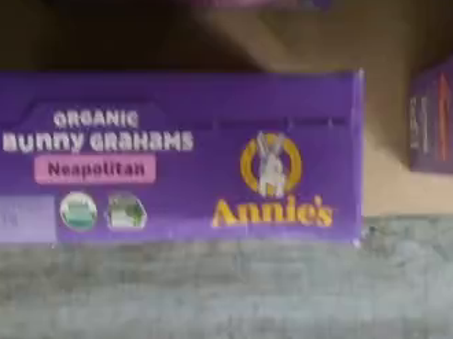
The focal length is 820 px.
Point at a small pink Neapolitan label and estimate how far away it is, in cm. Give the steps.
Location: (96, 169)
Opposite edges: (33, 170), (155, 168)
Size in pixels = √((155 - 33)² + (170 - 168)²) = 122 px
Physical size ≈ 3.2 cm
Depth = focal length · physical size / size in pixels = 820 · 3.2 / 122 = 21.5 cm
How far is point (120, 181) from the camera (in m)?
0.212
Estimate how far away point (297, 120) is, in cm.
21.0
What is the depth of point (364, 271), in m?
0.477
